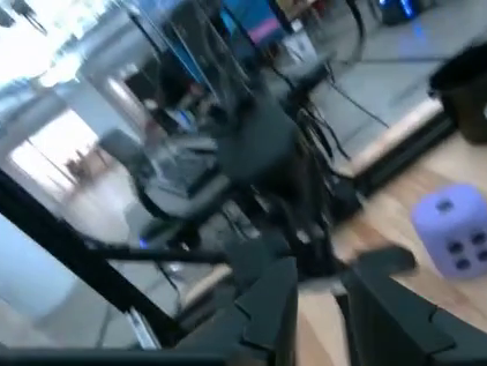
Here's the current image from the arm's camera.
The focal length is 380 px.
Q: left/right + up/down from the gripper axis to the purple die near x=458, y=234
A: 17.0 centimeters right; 10.8 centimeters down
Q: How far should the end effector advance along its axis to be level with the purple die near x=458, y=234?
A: 26.5 centimeters
